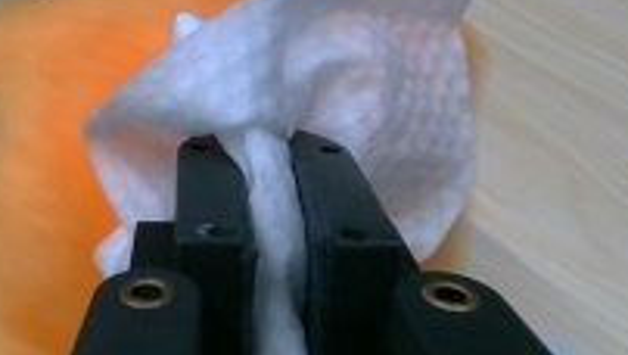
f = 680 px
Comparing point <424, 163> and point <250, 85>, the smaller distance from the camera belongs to point <250, 85>.
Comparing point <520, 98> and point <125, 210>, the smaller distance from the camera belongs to point <125, 210>.
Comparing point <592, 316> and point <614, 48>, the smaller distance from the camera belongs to point <592, 316>.
